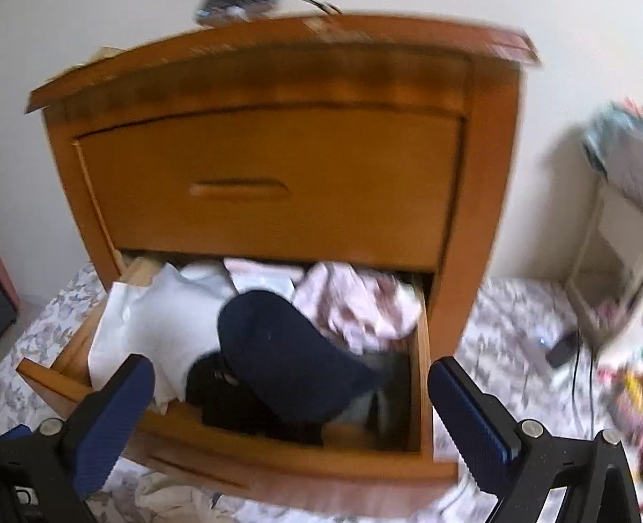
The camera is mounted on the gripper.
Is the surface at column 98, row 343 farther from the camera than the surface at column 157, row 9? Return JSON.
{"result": false}
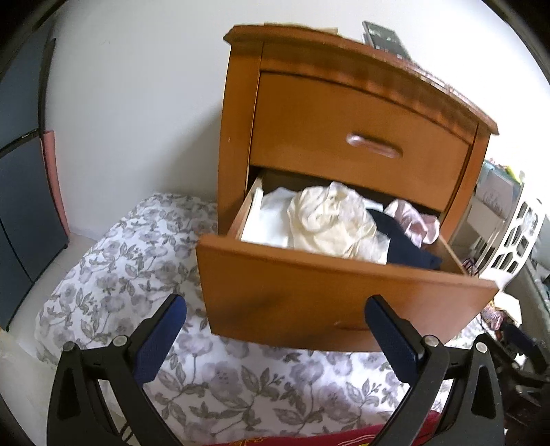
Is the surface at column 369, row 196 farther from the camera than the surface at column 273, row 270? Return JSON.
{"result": true}
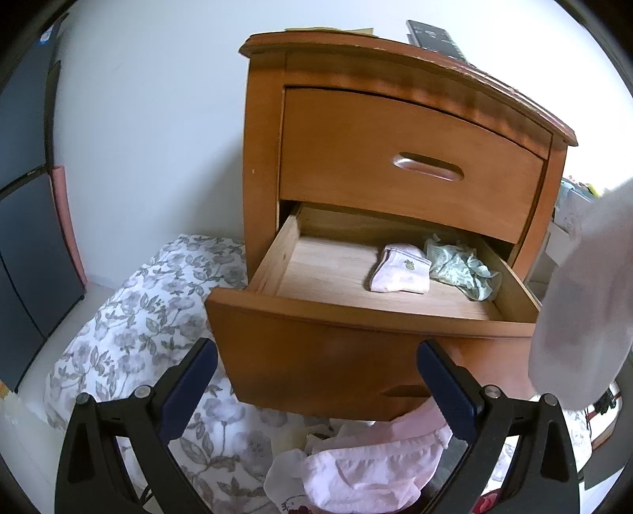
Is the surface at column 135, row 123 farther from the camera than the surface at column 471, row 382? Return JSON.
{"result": true}
